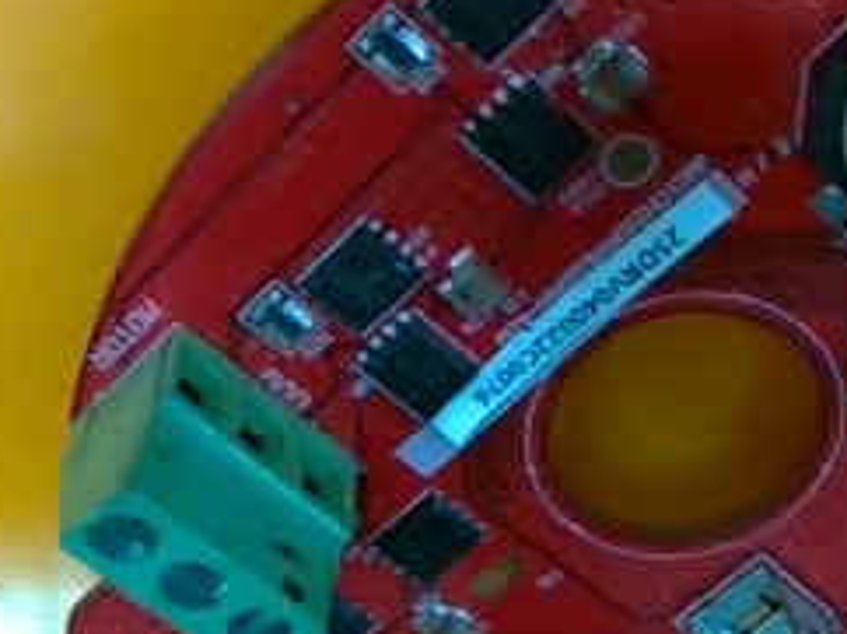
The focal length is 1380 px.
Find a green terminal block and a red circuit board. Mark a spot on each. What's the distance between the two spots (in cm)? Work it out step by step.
Green terminal block: pixel (187, 485), depth ≈ 8.1 cm
Red circuit board: pixel (729, 12), depth ≈ 8.6 cm
Offset across the image ≈ 4.4 cm
Depth offset = 8.6 - 8.1 = 0.5 cm
Straight-line distance = √(offset across the image² + depth offset²) = √(4.4² + 0.5²) = 4.4 cm
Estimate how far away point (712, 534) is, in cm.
10.0
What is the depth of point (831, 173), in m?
0.090
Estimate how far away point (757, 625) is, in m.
0.101
